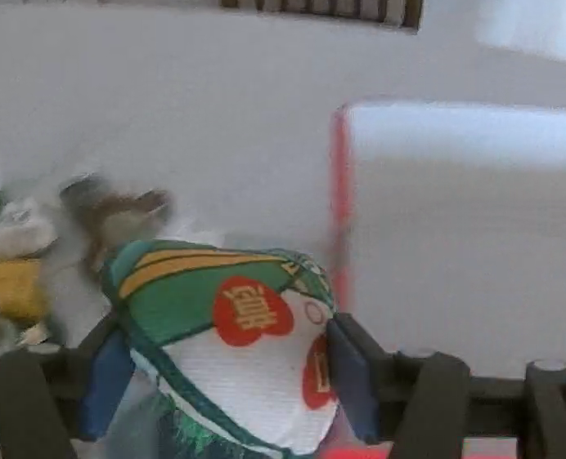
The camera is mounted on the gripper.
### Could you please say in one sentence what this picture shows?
A robot gripper holds a green and white fabric item with red patches above a pale surface, next to a white area with a red edge.

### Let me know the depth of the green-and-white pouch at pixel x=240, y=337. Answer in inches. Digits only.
5.0

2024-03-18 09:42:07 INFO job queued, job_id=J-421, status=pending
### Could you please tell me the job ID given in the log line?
J-421

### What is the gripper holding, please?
A green and white fabric item

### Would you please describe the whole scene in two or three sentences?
A dark two-fingered gripper at the bottom of the view has a green, white and red fabric item between its fingers. To the right is a white or pale grey area bordered in red, and some blurry brown, white and yellow objects lie on the left. The surface behind is pale grey, with part of a brown slatted object at the top edge.

